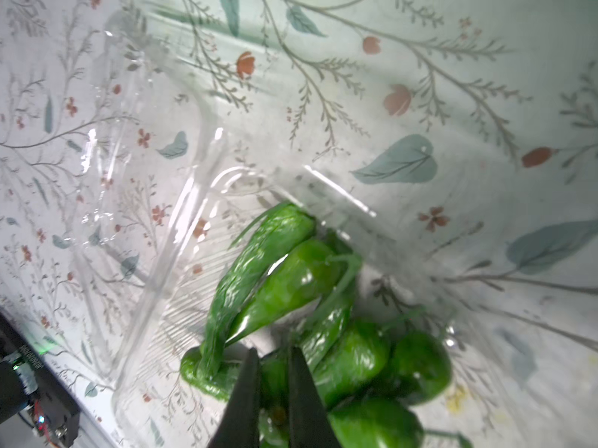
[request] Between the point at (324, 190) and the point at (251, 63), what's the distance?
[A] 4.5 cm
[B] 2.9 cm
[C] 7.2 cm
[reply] [C] 7.2 cm
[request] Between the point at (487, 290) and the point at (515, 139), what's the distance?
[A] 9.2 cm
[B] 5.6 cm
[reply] [B] 5.6 cm
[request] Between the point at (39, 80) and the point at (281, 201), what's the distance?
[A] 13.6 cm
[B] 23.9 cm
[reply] [B] 23.9 cm
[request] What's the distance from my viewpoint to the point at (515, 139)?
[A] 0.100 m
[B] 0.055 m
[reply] [A] 0.100 m
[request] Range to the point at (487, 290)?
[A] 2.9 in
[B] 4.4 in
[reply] [B] 4.4 in
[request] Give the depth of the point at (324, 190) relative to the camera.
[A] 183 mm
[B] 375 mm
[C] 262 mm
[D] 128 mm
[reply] [D] 128 mm
